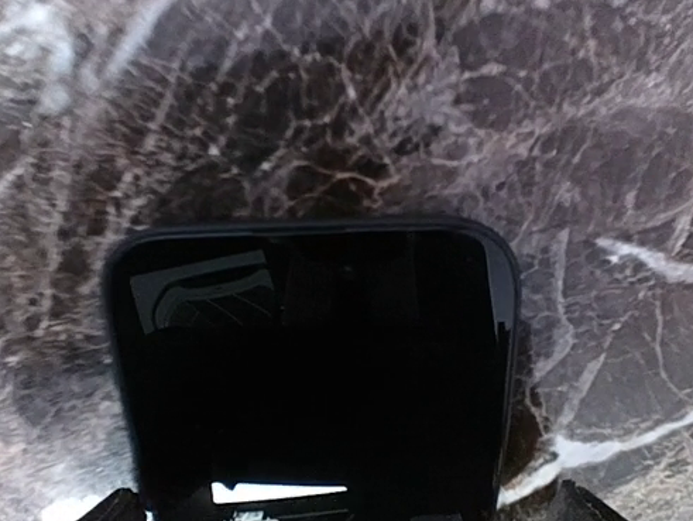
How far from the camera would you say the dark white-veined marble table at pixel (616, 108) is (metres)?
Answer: Maybe 0.08 m.
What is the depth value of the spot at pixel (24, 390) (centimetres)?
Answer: Depth: 9 cm.
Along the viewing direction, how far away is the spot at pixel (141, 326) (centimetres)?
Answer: Estimated at 9 cm.
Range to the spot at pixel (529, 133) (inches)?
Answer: I'd say 3 in.
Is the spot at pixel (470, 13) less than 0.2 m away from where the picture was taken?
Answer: Yes.
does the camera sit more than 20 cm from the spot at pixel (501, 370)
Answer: No.
